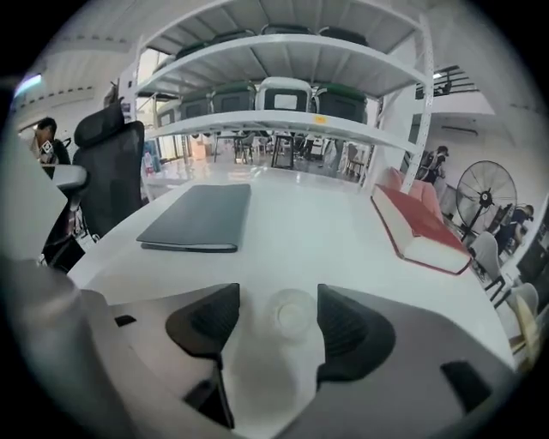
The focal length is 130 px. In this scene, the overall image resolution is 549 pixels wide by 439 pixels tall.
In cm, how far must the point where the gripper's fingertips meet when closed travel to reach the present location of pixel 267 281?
3.7

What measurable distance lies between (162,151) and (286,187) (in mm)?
6070

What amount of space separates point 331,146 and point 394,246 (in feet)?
15.234

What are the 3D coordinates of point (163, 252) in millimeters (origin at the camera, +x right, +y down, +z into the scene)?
(-163, 42, 153)

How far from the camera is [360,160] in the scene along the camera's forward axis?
3.257 metres

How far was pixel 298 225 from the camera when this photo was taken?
0.767 feet

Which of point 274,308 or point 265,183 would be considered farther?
point 265,183

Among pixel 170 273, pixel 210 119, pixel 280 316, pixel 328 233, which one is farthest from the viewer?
pixel 210 119

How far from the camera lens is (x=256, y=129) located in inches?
38.59

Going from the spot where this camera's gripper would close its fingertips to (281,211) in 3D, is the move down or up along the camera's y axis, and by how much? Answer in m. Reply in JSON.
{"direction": "up", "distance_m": 0.078}

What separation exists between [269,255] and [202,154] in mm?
6470

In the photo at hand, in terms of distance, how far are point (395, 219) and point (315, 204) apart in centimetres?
18.1

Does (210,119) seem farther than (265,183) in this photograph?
Yes

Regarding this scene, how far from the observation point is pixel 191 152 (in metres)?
4.740

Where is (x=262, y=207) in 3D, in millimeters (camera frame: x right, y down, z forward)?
(-27, -35, 275)

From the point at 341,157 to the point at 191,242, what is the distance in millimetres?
4616

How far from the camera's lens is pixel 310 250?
0.185m

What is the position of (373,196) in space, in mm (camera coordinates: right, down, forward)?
(322, -88, 365)

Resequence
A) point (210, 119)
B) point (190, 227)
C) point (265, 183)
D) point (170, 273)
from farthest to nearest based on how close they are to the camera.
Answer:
point (210, 119), point (265, 183), point (190, 227), point (170, 273)

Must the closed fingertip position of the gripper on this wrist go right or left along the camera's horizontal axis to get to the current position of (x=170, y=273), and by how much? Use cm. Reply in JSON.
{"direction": "left", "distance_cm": 12.5}

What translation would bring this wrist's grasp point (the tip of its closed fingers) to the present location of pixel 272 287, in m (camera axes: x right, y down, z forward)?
(0.004, 0.018, 0.028)

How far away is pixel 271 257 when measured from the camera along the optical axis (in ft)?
0.558

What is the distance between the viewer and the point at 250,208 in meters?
0.263

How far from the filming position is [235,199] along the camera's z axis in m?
0.273

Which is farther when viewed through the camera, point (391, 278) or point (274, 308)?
point (391, 278)

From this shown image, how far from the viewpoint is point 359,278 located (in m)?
0.148

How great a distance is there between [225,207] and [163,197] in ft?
0.764
